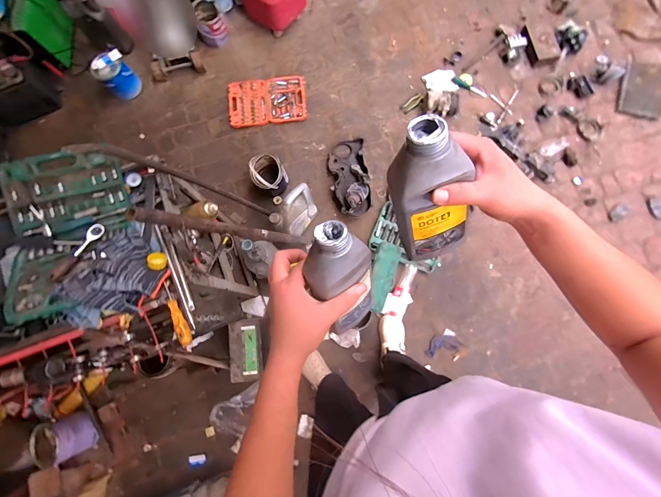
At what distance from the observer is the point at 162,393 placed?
4.562 feet

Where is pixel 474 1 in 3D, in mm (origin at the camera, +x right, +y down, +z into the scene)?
(733, -1252, 1601)

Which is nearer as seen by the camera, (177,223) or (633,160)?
(177,223)

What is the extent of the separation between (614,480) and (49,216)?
0.992m

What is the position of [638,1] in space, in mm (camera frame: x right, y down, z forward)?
(1503, -1200, 1537)

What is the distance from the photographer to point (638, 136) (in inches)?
58.77

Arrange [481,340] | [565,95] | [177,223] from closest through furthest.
[177,223] → [481,340] → [565,95]

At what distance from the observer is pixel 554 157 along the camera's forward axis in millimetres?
1483

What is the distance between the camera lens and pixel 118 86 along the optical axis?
1449mm

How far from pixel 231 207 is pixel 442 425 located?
1.402 meters

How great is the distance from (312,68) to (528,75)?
1059mm

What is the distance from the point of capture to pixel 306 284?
14.71 inches

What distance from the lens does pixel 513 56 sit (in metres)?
1.545

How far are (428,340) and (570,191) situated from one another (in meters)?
0.976

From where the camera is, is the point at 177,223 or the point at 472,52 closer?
the point at 177,223

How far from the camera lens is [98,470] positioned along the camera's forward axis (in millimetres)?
1328

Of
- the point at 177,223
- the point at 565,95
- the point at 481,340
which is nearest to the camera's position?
the point at 177,223

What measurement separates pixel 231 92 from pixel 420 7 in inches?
40.78

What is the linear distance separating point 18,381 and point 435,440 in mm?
905

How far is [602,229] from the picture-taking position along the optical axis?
4.769ft

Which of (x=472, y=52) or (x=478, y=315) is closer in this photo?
(x=478, y=315)

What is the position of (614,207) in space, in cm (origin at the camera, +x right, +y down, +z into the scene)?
(130.7, -19.0, 144.9)

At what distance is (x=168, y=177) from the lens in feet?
2.567
